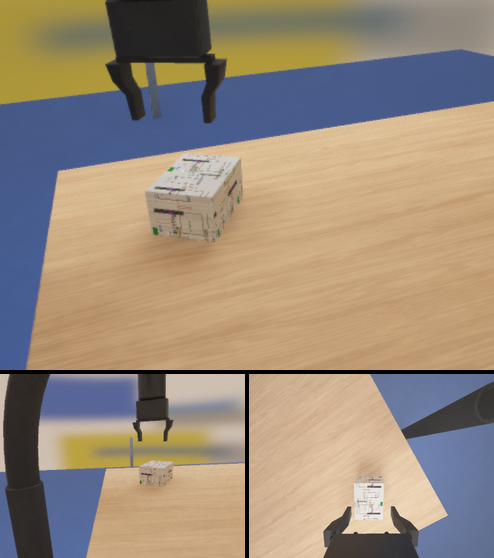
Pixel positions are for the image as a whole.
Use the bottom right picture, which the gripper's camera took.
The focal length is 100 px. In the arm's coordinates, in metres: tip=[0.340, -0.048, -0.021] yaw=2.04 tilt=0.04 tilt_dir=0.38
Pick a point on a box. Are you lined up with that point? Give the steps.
Box: pixel (369, 498)
Where the gripper would land: (371, 492)
Offset right in the image ≈ -0.005 m
Offset up in the image ≈ -0.015 m
Image right, in the arm's axes = (cos(yaw), sin(yaw)) = (cos(2.04), sin(2.04)) = (-0.452, 0.892)
Image up, in the arm's axes = (-sin(yaw), cos(yaw)) = (-0.892, -0.452)
Move = offset right × image right + offset up × image up = -0.005 × (-0.452, 0.892) + (-0.015) × (-0.892, -0.452) = (0.016, 0.002) m
New position = tip + move = (0.340, -0.048) + (0.016, 0.002) = (0.356, -0.046) m
Length of the move = √(0.016² + 0.002²) = 0.016 m
Lined up (within 0.02 m)? 0.016 < 0.02, so yes
